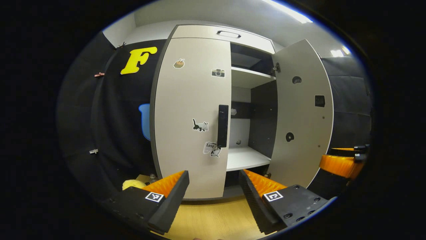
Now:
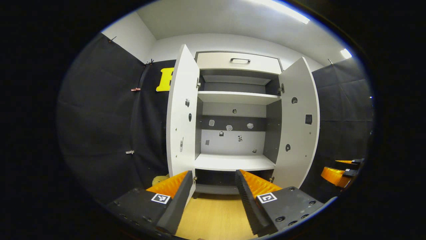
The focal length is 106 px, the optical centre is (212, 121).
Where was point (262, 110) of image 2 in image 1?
[246, 94]
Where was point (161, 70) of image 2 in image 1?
[131, 51]
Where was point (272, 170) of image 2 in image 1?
[267, 166]
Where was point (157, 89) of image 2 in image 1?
[122, 72]
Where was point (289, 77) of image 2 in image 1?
[288, 55]
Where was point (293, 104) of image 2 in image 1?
[295, 84]
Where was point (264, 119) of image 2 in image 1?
[249, 104]
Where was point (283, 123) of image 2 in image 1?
[279, 107]
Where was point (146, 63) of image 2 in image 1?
[118, 46]
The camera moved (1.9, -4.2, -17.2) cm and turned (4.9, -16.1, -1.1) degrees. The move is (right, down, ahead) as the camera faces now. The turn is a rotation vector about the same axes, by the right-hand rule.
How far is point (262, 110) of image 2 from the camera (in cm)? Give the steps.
In image 1: (246, 94)
Lens distortion: too large to triangulate
Depth by eye ≈ 77.9 cm
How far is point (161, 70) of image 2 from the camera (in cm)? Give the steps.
In image 1: (131, 51)
Lens distortion: too large to triangulate
Depth by eye ≈ 93.7 cm
